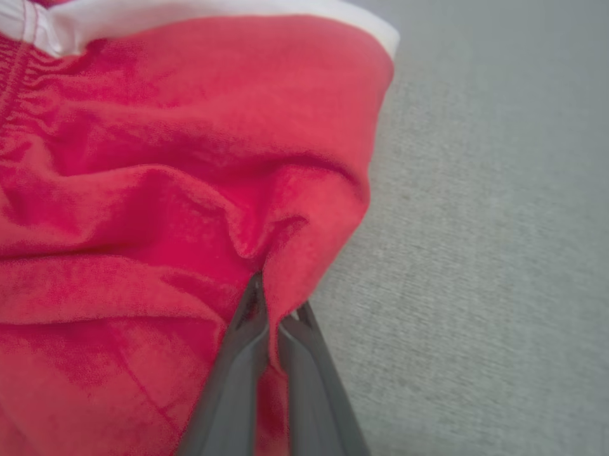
[request] camera to the surface at (354, 291) distance pls
Roughly is fine.
[reply] ~120 mm
[request] camera to the surface at (493, 270) distance pls
Roughly is fine.
[reply] ~135 mm
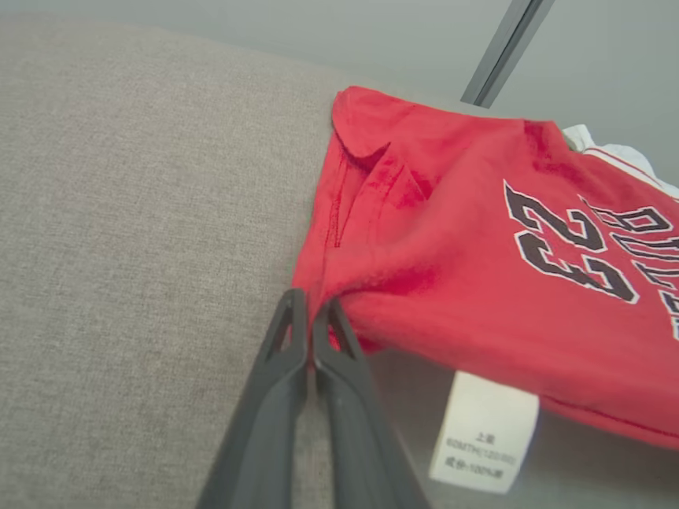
[request] camera to the surface at (295, 189) distance pls
Roughly is fine.
[reply] ~249 mm
[request] camera to the surface at (621, 298) distance pls
Roughly is fine.
[reply] ~229 mm
